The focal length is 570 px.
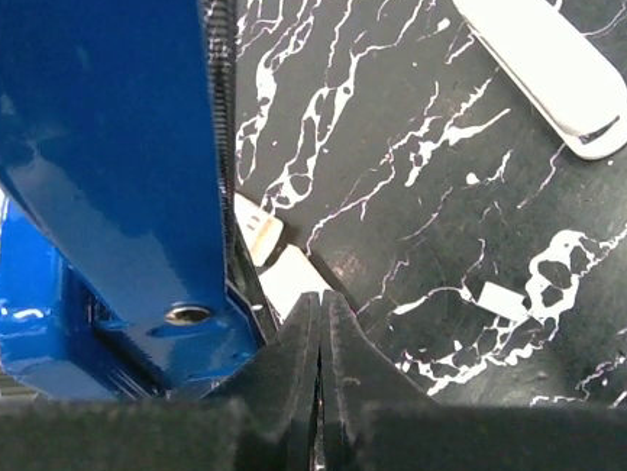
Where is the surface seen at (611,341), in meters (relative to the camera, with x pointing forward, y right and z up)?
(0.241, 0.129, -0.046)

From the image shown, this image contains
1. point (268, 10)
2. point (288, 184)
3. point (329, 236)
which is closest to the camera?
point (329, 236)

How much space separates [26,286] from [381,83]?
0.825 feet

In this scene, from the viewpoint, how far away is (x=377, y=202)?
0.31m

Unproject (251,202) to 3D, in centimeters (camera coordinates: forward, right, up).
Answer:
(35.2, -3.8, 2.1)

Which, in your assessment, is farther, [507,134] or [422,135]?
[422,135]

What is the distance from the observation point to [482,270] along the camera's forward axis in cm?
27.6

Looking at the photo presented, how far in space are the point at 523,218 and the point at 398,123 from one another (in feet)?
0.29

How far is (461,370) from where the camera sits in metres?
0.27

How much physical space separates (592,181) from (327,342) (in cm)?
19.8

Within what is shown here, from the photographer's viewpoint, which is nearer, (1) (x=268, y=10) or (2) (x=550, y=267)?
(2) (x=550, y=267)

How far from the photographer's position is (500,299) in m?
0.27

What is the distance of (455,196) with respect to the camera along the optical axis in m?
0.29

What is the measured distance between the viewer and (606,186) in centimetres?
25.2

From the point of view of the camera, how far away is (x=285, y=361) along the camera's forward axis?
97 mm

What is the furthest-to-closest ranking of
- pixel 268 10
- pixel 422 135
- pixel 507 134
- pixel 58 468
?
1. pixel 268 10
2. pixel 422 135
3. pixel 507 134
4. pixel 58 468

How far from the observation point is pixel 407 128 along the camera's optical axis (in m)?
0.31

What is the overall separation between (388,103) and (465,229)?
87mm

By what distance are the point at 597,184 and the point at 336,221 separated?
0.450 ft

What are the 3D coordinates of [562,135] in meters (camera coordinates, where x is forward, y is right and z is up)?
(0.259, 0.115, 0.046)

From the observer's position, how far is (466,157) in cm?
29.0

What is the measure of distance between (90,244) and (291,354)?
0.04m

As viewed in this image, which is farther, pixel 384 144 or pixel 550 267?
pixel 384 144
